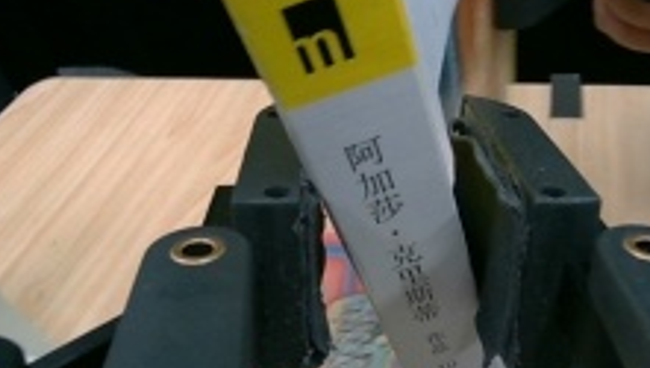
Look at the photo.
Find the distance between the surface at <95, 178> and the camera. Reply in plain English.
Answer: Roughly 19.0 in.
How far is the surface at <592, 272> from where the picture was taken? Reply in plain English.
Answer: Around 2.9 in.
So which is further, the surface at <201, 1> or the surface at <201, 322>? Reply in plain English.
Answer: The surface at <201, 1> is the more distant one.
